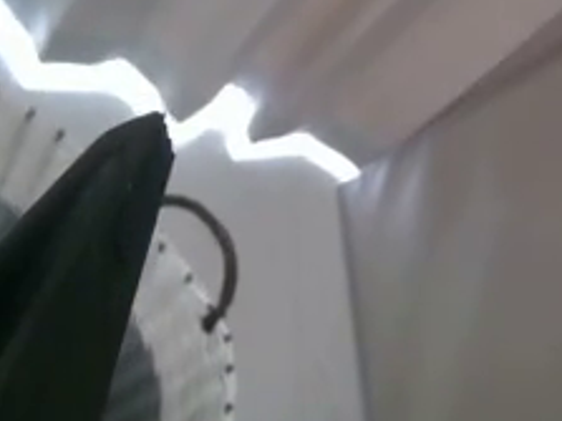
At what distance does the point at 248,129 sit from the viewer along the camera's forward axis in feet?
4.656

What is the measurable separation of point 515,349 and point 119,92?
72.5 cm

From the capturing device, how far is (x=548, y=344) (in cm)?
112.0

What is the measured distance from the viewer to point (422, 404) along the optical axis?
1.288m

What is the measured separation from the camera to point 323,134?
4.703 ft

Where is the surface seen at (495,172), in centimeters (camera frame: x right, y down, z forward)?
(34.4, -6.0, 127.6)

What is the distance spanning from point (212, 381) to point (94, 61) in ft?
2.058

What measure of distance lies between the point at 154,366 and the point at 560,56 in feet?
2.511

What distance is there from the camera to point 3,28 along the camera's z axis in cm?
120.6

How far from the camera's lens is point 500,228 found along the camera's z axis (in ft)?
4.065

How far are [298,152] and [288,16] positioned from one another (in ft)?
1.185

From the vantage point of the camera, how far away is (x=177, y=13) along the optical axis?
1.166m

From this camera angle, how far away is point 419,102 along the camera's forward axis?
1.340 metres

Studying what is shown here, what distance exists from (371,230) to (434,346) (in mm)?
271

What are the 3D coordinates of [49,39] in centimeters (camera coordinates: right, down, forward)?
(-32.8, -24.9, 122.4)

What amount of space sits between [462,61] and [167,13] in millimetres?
451

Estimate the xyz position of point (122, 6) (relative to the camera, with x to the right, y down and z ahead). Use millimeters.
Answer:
(-215, -284, 1159)

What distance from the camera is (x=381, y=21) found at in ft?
3.837
